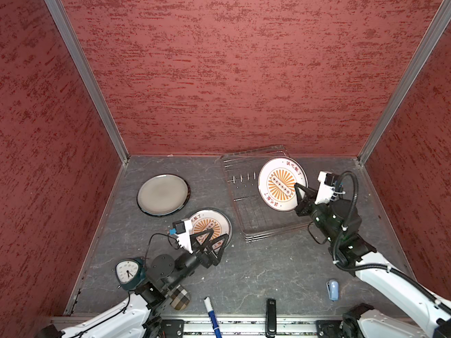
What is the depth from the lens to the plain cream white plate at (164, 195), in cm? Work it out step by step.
Edge pixels: (137, 195), (190, 195)
Physical size ≈ 22.1 cm
Size in the image = 190 - 137 = 53 px
Focal length ≈ 250 px
Depth = focal length × physical size / size in the image = 250 × 22.1 / 53 = 104.2 cm
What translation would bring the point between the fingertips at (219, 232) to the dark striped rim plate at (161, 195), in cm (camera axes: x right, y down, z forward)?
-26.3, -9.4, 30.3
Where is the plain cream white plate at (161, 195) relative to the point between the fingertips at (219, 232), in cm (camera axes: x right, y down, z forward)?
-26.1, -9.5, 30.4
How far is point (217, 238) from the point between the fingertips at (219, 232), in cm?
6.5
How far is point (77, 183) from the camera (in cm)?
89.9
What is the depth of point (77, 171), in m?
0.91
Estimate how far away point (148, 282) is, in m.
0.66
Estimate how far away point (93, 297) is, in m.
0.82
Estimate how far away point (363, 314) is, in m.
0.65
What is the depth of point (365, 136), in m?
1.20
